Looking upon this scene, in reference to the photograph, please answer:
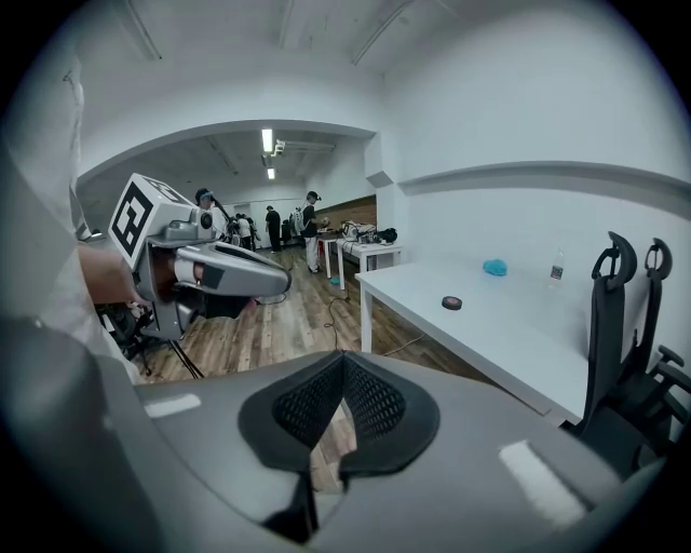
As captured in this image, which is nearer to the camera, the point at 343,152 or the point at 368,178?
the point at 368,178

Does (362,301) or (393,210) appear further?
(393,210)

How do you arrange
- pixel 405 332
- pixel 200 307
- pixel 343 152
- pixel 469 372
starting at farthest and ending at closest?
pixel 343 152 > pixel 405 332 > pixel 469 372 > pixel 200 307

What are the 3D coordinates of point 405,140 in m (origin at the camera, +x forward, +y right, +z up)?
(1.484, 0.675, 1.503)

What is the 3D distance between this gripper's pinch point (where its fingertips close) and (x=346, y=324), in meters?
1.655

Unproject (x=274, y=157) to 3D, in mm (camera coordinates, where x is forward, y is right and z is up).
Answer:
(4232, -2219, 3651)

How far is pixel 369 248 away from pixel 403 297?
110.1 cm

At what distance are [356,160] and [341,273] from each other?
6.833 ft

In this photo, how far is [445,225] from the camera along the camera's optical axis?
1444 millimetres

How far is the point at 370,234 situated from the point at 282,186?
5.407 metres

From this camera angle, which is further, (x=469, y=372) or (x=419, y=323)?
(x=469, y=372)

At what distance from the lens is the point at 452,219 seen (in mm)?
1349

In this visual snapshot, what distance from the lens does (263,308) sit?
2.092 metres

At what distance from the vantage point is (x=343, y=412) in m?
0.829

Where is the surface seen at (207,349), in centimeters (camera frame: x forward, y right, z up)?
(126.7, -139.0, -76.4)

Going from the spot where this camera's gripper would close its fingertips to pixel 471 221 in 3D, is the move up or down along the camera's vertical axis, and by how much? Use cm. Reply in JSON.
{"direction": "up", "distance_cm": 50.2}

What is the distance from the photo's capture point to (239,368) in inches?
43.34

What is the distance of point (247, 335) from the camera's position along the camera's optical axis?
1.526 m

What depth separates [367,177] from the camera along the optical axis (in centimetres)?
201.5

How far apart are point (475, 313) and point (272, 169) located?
617.6 cm

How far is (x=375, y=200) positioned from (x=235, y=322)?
108.05 inches

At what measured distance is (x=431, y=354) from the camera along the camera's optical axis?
1.188 meters

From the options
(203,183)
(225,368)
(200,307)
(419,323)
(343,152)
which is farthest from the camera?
(203,183)

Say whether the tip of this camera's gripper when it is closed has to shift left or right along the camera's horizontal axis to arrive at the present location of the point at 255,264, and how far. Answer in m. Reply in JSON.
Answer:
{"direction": "left", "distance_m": 0.077}

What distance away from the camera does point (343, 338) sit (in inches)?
58.16

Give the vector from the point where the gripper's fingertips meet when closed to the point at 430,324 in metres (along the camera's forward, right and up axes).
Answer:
(0.362, 0.274, -0.107)

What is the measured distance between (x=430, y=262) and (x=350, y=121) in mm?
1768
